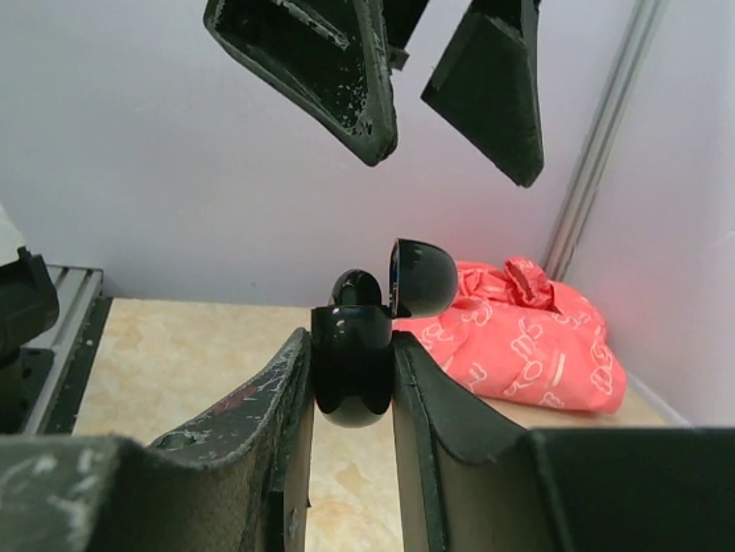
How far does the spot at pixel (12, 130) lie from the point of view of this shot?
Approx. 63.0 cm.
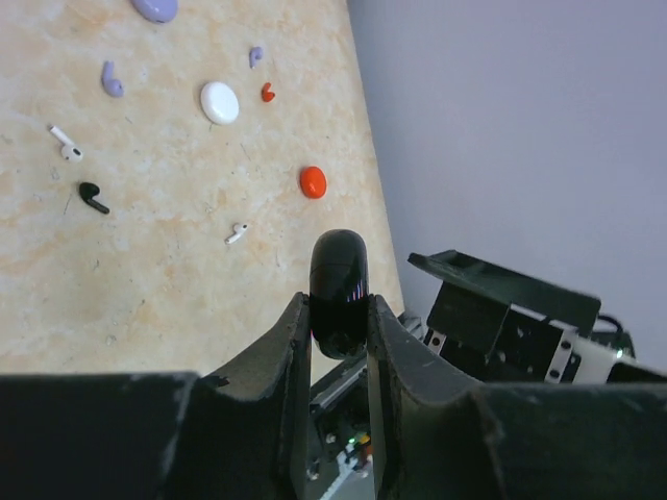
How far does the spot at pixel (214, 329) lie from the point of view of this shot?
Approx. 44.5 cm.
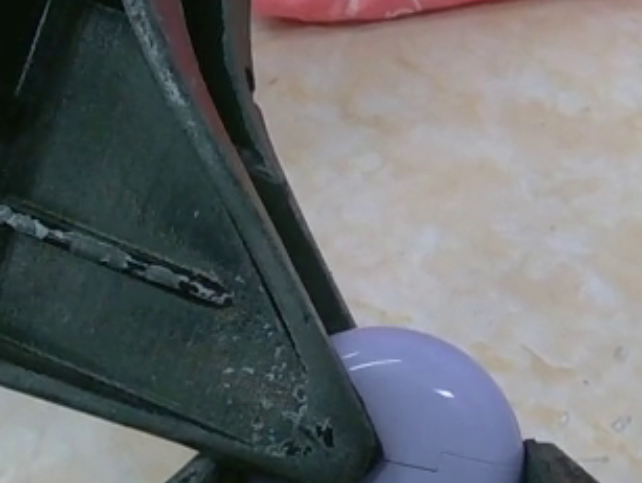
How far does the spot at pixel (490, 17) lie from the point of view of this shot?
Approx. 55.0 cm.
